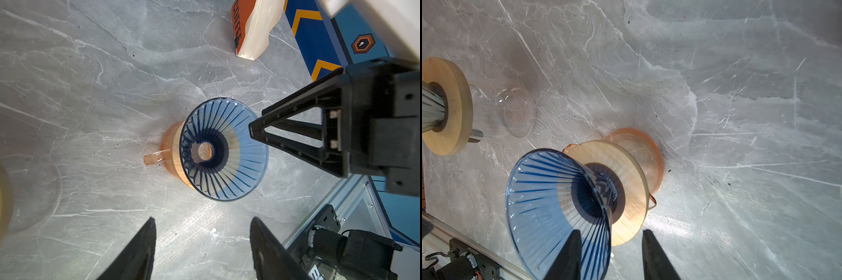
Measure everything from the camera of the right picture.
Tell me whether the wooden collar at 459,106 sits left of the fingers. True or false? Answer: true
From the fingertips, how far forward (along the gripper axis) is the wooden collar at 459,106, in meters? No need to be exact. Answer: 0.14 m
